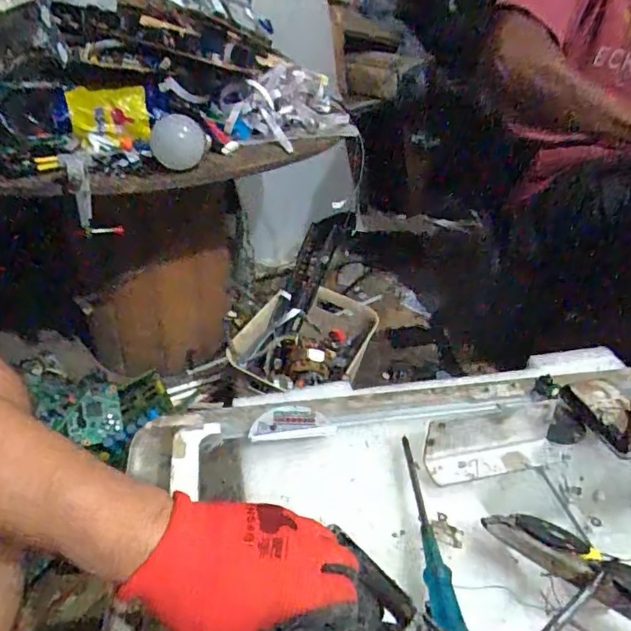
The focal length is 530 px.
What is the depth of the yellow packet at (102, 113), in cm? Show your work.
Edges: (68, 114), (148, 113)
True size: about 10.6 cm
Apparent size = sqrt((148 - 68)^2 + (114 - 113)^2) = 80 px
Distance = focal length * true size / apparent size = 530 * 10.6 / 80 = 70.2 cm
